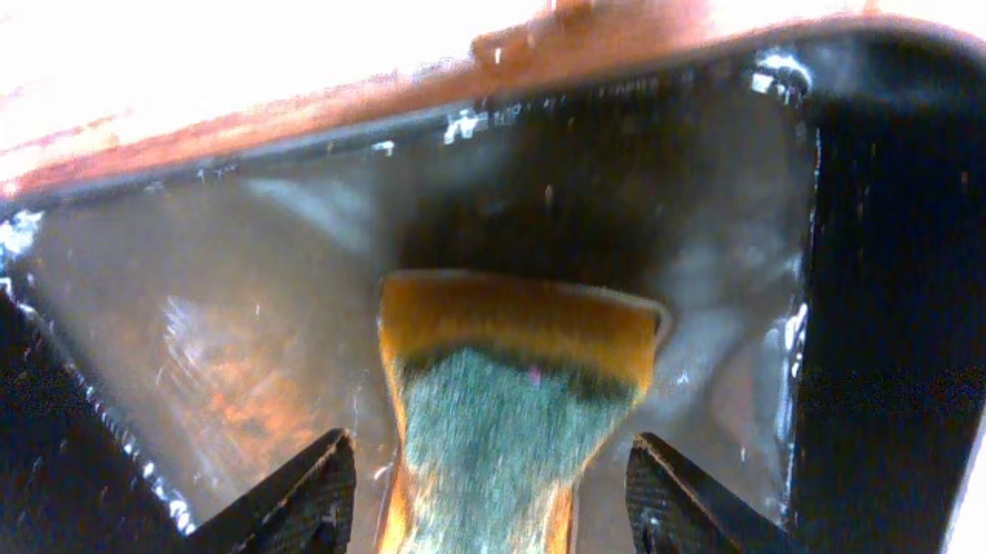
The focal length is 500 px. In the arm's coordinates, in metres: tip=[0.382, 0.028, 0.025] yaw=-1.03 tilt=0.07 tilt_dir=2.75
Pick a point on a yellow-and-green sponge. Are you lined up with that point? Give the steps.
Yellow-and-green sponge: pixel (516, 400)
Where the gripper would land: (487, 458)
Offset right in the image: about 0.005 m
Offset up in the image: about 0.013 m
Image right, in the arm's axes = (cos(yaw), sin(yaw)) = (cos(-1.03), sin(-1.03)) = (0.515, -0.857)
Image up, in the arm's axes = (-sin(yaw), cos(yaw)) = (0.857, 0.515)
Move = offset right * image right + offset up * image up = 0.005 * (0.515, -0.857) + 0.013 * (0.857, 0.515) = (0.014, 0.002) m
New position = tip + move = (0.382, 0.028) + (0.014, 0.002) = (0.396, 0.030) m
Length of the move = sqrt(0.014^2 + 0.002^2) = 0.014 m
Lined up (within 0.02 m)? 0.014 < 0.02, so yes
